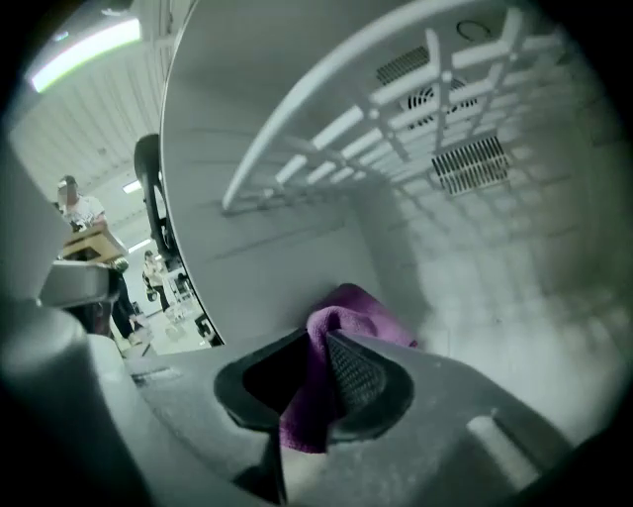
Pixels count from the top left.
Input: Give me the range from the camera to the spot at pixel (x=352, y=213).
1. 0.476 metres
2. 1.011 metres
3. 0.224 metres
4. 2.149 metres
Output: 3.
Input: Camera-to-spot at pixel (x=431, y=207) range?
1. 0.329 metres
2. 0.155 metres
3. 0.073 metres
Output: 2.
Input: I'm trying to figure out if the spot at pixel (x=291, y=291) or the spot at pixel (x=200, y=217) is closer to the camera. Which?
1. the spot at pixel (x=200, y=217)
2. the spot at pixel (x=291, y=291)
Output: 1.
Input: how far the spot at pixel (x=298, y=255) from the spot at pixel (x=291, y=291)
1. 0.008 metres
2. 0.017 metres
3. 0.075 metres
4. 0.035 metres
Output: 4.
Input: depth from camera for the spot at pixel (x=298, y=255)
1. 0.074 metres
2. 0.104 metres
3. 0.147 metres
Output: 3.
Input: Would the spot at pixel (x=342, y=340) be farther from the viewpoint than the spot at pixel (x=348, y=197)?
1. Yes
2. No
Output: 2.
